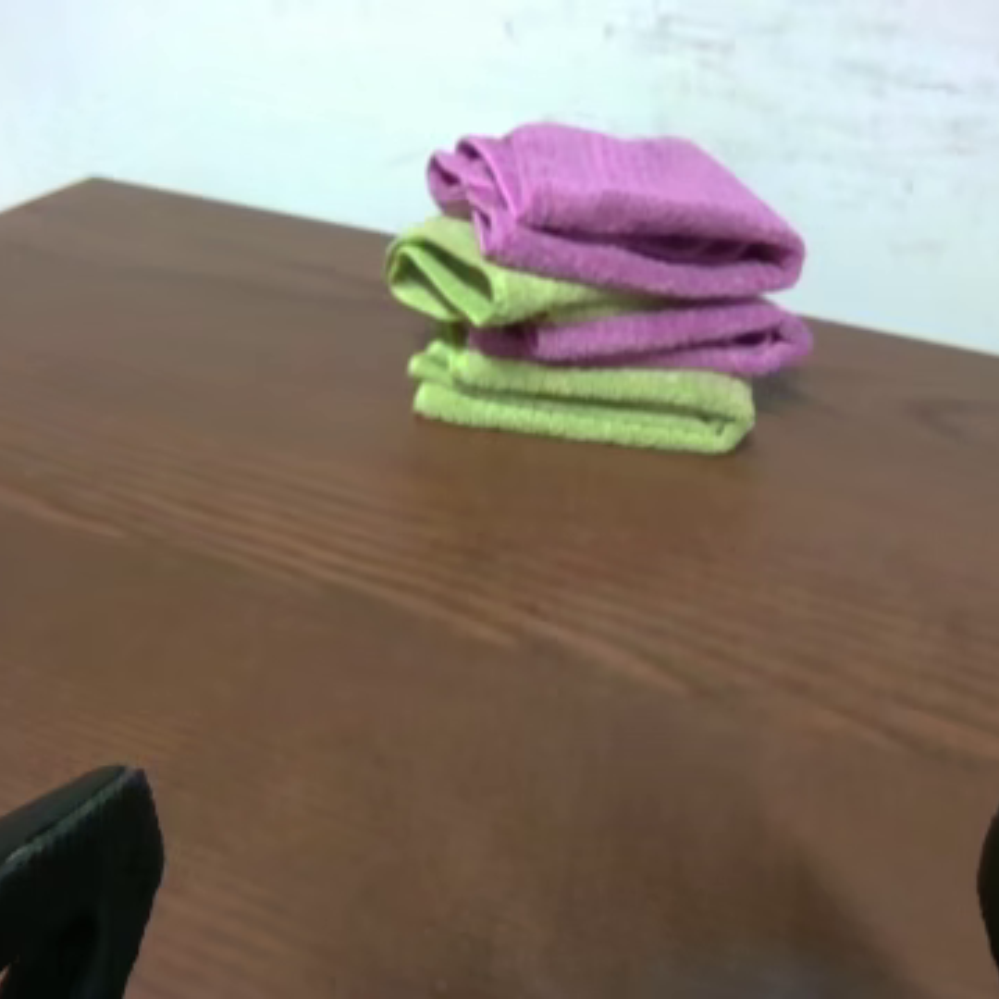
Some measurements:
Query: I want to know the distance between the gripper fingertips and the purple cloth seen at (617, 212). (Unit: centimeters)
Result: 31.4 centimeters.
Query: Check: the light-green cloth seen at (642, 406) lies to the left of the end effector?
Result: No.
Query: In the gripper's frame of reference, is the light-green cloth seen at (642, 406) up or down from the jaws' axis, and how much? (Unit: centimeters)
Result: Down by 7.5 centimeters.
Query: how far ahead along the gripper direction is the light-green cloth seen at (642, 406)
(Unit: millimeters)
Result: 331 millimeters.
